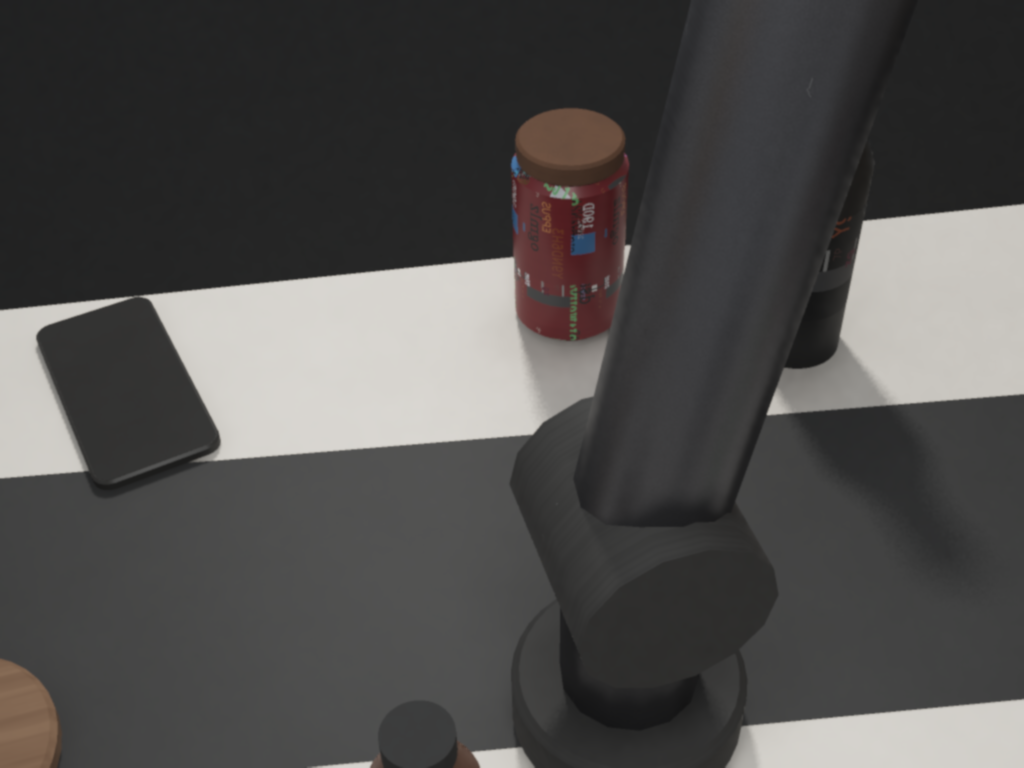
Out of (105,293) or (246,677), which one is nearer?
(246,677)

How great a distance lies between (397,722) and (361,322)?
1.339ft

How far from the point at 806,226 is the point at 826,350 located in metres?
0.418

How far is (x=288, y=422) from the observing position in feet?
2.647

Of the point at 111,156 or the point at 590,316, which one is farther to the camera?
the point at 111,156

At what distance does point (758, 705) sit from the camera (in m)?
0.655

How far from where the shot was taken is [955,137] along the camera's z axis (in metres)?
2.516

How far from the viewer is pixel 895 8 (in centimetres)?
37.8

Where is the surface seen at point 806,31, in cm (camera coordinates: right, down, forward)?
(8.4, -10.1, 37.7)

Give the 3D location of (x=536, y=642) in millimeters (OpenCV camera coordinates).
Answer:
(12, 126, 643)

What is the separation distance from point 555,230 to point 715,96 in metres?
0.389

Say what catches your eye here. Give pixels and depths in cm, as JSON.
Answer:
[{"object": "phone", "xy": [126, 393], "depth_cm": 81.6}]

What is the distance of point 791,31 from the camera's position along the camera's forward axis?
378 mm

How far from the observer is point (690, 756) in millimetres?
596

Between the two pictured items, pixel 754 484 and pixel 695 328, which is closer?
pixel 695 328

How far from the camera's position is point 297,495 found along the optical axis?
30.03 inches

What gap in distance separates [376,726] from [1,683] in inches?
7.45

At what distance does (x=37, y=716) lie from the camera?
0.643 m
